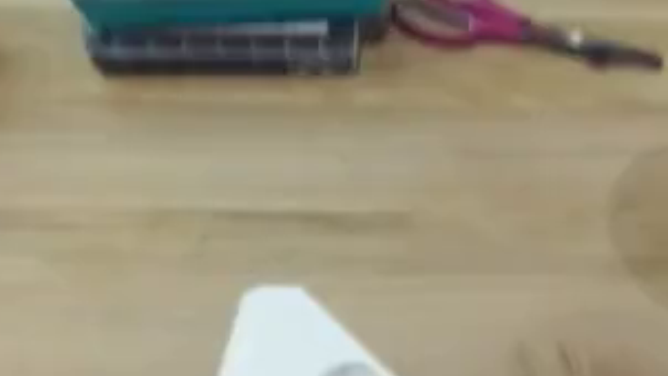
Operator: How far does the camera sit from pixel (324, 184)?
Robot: 0.550 m
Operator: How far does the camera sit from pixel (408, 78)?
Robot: 0.599 m
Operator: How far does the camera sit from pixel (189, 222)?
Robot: 0.541 m
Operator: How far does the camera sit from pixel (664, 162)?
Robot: 0.537 m
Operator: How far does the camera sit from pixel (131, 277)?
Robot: 0.521 m
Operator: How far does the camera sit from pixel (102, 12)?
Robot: 0.587 m
